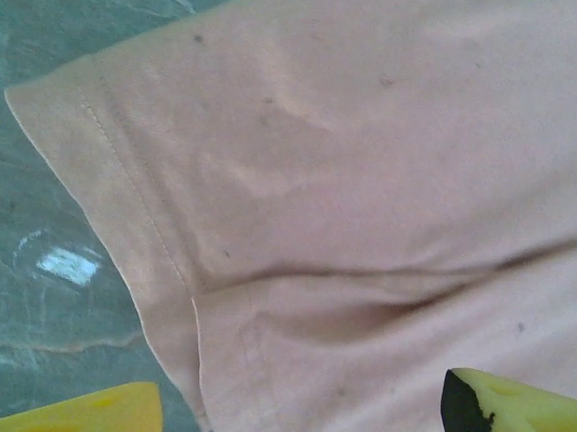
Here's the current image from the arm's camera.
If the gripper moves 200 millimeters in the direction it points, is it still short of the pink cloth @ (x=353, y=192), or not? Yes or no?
no
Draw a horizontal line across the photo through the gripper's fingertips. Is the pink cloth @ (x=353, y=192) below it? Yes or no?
no
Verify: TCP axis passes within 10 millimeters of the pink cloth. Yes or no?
no
